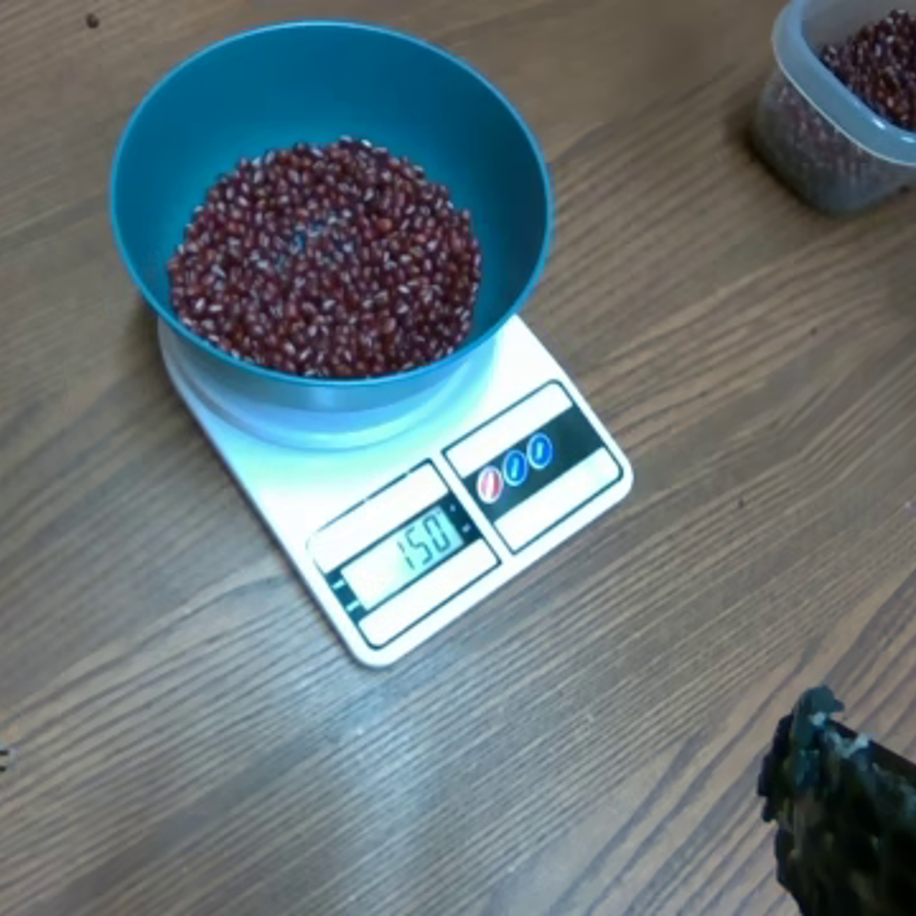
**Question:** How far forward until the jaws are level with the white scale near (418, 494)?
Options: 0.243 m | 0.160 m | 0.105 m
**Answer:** 0.243 m

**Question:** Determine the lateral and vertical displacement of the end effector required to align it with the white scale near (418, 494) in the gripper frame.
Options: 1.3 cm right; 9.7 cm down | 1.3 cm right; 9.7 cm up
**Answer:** 1.3 cm right; 9.7 cm down

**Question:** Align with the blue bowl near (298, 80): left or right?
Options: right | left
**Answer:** left

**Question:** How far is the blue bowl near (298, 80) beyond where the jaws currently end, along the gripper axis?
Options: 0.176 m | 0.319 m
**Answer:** 0.319 m

